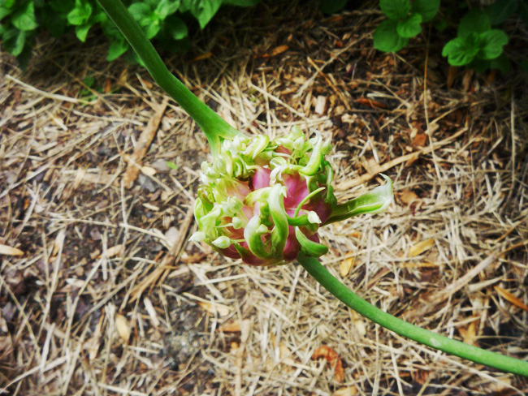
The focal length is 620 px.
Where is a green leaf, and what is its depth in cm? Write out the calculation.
Location: (388, 37)
Edges: (378, 25), (399, 49)
Apparent size = √((399 - 378)² + (49 - 25)²) = 32 px
Physical size ≈ 2.1 cm
Distance = focal length · physical size / apparent size = 620 · 2.1 / 32 = 40.7 cm
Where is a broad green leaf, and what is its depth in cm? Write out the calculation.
Location: (462, 49)
Edges: (447, 58), (479, 39)
Apparent size = √((479 - 447)² + (58 - 39)²) = 37 px
Physical size ≈ 2.4 cm
Distance = focal length · physical size / apparent size = 620 · 2.4 / 37 = 40.2 cm
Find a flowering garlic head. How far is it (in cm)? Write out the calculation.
Location: (272, 198)
Edges: (194, 208), (391, 185)
Apparent size = √((391 - 194)² + (208 - 185)²) = 198 px
Physical size ≈ 8.8 cm
Distance = focal length · physical size / apparent size = 620 · 8.8 / 198 = 27.6 cm
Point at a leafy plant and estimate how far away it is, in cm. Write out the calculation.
Location: (477, 40)
Edges: (454, 65), (511, 2)
Apparent size = √((511 - 454)² + (65 - 2)²) = 85 px
Physical size ≈ 5.5 cm
Distance = focal length · physical size / apparent size = 620 · 5.5 / 85 = 40.1 cm
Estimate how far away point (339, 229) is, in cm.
42.4
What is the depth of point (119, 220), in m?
0.45
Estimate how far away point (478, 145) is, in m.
0.42
